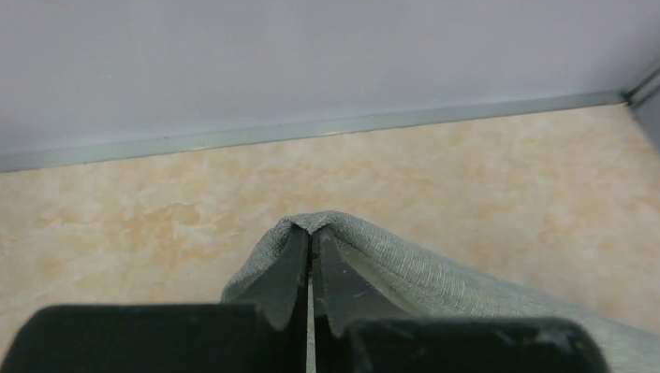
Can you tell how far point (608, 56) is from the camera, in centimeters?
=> approximately 57.1 centimeters
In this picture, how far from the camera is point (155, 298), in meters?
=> approximately 0.388 meters
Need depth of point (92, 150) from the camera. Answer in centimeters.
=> approximately 45.1 centimeters
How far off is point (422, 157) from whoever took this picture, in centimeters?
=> approximately 51.9 centimeters
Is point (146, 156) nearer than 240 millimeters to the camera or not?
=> nope
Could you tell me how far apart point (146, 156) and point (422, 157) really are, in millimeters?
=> approximately 336 millimeters
